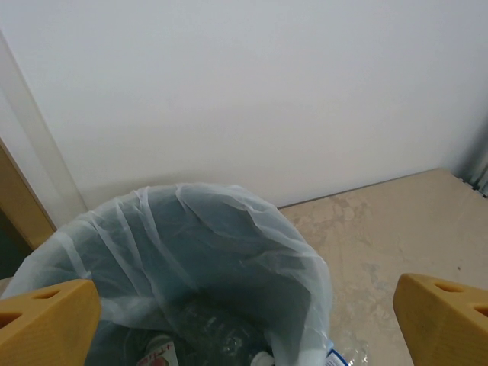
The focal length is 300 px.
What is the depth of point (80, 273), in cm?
27.8
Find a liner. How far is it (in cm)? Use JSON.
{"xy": [229, 229], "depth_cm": 32.5}
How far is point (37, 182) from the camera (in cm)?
47.5
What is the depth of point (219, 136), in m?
0.522
